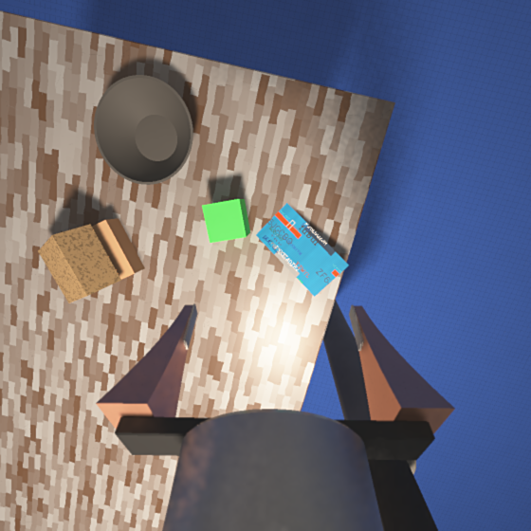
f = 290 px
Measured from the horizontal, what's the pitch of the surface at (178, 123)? 48 degrees
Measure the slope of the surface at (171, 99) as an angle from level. 52 degrees
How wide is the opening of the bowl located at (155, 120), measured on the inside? 0.116 m
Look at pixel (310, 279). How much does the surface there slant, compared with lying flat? 13 degrees
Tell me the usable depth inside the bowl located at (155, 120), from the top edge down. 0.035 m
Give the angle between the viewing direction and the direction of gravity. 13 degrees
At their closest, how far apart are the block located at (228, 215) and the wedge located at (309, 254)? 0.008 m
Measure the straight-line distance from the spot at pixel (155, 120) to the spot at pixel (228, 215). 0.161 m
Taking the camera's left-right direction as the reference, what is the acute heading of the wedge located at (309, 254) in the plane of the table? 44 degrees
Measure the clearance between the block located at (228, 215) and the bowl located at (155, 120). 0.049 m
